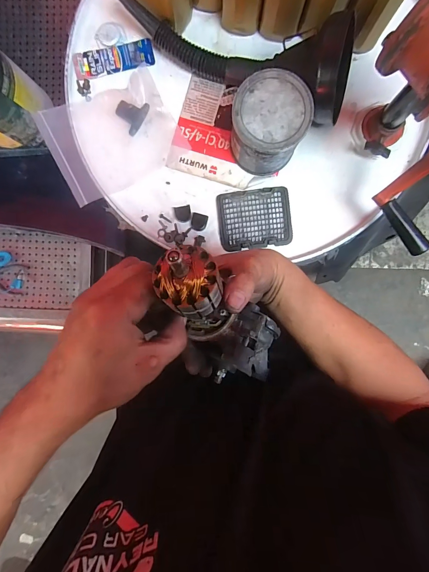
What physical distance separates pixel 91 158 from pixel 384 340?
1.616 ft

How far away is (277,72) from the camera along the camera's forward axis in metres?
0.40

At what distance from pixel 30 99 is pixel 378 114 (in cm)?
68.0

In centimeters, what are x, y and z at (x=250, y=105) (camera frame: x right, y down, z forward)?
(4.7, -23.8, 40.1)

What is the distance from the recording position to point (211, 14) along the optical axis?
19.43 inches

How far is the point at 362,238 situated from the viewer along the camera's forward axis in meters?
1.05

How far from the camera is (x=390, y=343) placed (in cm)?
32.6

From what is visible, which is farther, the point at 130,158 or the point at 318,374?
the point at 130,158

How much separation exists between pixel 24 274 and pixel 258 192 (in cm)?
60.0

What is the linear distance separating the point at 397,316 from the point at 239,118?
1.31 m

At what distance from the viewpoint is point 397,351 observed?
1.061ft

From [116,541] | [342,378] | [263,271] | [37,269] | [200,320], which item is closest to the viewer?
[116,541]

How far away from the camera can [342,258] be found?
109.8cm

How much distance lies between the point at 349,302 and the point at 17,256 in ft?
4.04

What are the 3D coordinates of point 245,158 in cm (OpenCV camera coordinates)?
(4.6, -19.1, 45.6)

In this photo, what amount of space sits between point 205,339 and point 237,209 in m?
0.28

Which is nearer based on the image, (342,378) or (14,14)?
(342,378)

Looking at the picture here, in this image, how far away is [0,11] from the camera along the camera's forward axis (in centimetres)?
73.4

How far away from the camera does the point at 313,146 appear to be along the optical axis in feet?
1.66

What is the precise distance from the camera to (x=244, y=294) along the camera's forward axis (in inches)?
9.93

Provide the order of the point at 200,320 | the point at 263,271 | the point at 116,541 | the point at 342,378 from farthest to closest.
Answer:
the point at 342,378
the point at 263,271
the point at 200,320
the point at 116,541

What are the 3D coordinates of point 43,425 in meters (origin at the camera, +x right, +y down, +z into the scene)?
(-0.113, 0.092, 0.199)

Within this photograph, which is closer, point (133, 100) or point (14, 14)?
point (133, 100)
